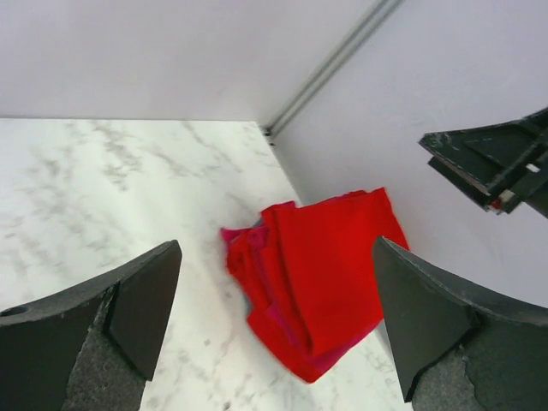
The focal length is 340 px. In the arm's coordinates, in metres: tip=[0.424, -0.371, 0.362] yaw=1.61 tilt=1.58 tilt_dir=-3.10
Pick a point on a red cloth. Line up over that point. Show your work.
Red cloth: at (317, 250)
Where the gripper would land: (95, 390)
Offset right in the picture: about 0.208 m
Offset up in the picture: about 0.181 m
Picture right, in the arm's axes = (cos(yaw), sin(yaw)) = (cos(1.61), sin(1.61)) = (-0.039, 0.999)
Picture up, in the arm's axes = (-sin(yaw), cos(yaw)) = (-0.999, -0.039)
Move = offset right * picture right + offset up * picture up = 0.208 * (-0.039, 0.999) + 0.181 * (-0.999, -0.039) = (-0.189, 0.201) m
New position = tip + move = (0.424, -0.371) + (-0.189, 0.201) = (0.235, -0.170) m
Length of the move = sqrt((-0.189)^2 + 0.201^2) = 0.276 m
Lined up before moving (within 0.02 m)? 0.276 >= 0.02, so no
